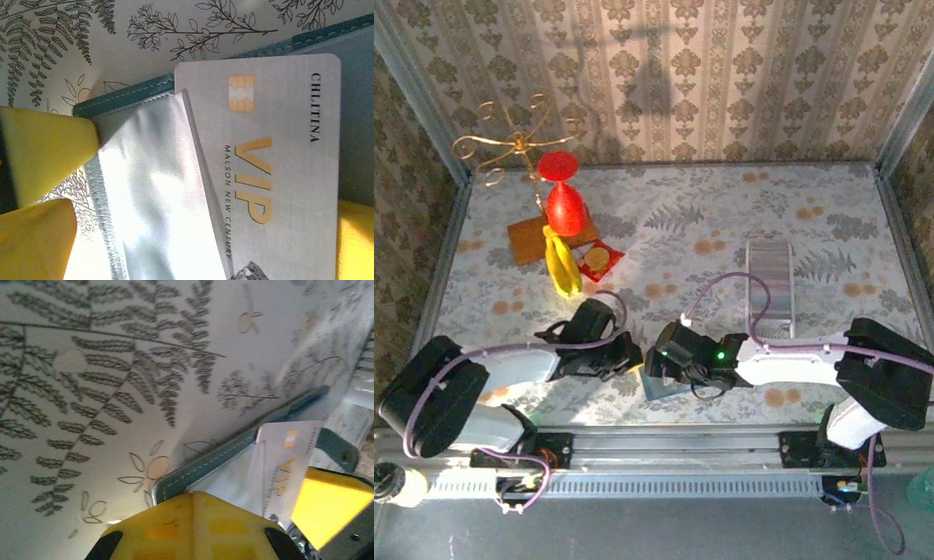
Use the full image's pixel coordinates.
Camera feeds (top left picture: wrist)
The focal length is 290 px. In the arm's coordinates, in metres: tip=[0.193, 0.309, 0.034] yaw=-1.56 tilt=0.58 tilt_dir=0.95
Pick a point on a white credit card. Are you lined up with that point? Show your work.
White credit card: pixel (281, 162)
Where the gripper would land: (200, 203)
Offset right in the picture ≈ 0.027 m
Offset up in the picture ≈ 0.020 m
Picture right, in the arm's axes = (cos(yaw), sin(yaw)) = (cos(-1.56), sin(-1.56)) = (0.011, -1.000)
Picture up, in the arm's axes = (-sin(yaw), cos(yaw)) = (1.000, 0.011)
Move = offset right * picture right + offset up * picture up = 0.027 * (0.011, -1.000) + 0.020 * (1.000, 0.011) = (0.020, -0.027) m
Target = tip + move = (0.193, 0.309) + (0.020, -0.027) = (0.213, 0.282) m
Distance to move = sqrt(0.020^2 + (-0.027)^2) = 0.034 m
Lined up (within 0.02 m)? 0.034 >= 0.02, so no
